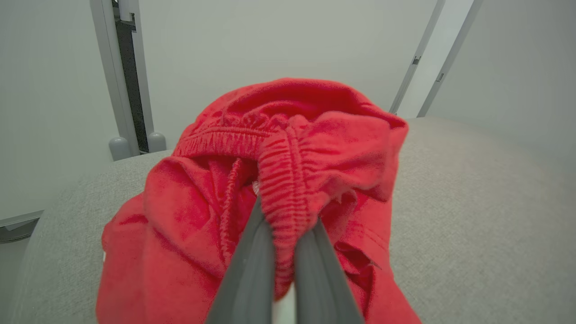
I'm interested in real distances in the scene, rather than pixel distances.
Euclidean distance point x=270, y=22 to point x=479, y=184: 56.0cm
point x=270, y=22 depth: 54.8cm
camera depth of point x=78, y=66: 39.4cm
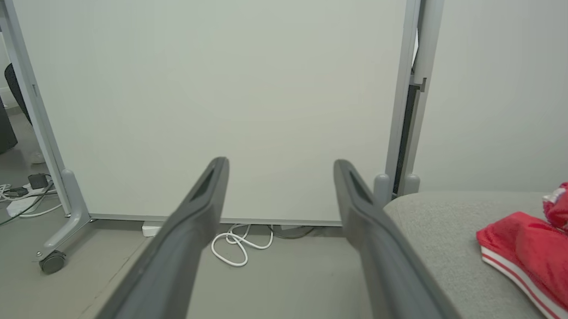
Euclidean distance point x=107, y=63 to point x=264, y=55: 40.5cm
point x=107, y=63 depth: 66.4cm
camera depth of point x=462, y=192: 45.5cm
